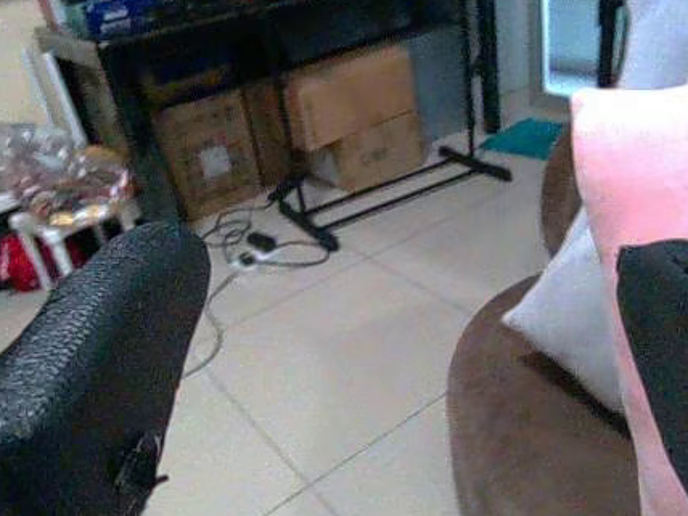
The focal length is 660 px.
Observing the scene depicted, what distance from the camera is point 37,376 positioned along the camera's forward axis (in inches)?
2.53

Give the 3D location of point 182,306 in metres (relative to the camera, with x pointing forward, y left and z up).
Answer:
(0.093, 0.022, -0.007)

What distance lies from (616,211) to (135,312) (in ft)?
0.996

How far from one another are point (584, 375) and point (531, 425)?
9.2 centimetres

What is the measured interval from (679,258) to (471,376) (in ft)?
2.495

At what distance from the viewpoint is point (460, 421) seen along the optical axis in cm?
78.4

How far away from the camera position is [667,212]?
306 mm

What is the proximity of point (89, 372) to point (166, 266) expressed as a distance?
2.4cm

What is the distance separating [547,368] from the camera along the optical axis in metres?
0.776

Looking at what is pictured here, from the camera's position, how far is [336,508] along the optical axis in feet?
3.866

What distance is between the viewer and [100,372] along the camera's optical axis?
0.222 feet

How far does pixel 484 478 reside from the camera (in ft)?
2.311

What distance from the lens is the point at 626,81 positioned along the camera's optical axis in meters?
0.779

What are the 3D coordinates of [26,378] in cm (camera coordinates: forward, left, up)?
(6.4, 3.0, -1.1)

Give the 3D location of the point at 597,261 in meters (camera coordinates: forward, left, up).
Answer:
(0.660, -0.259, -0.003)

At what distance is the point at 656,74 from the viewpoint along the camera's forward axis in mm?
730

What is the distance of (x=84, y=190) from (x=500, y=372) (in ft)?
4.517

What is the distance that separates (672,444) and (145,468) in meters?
0.069
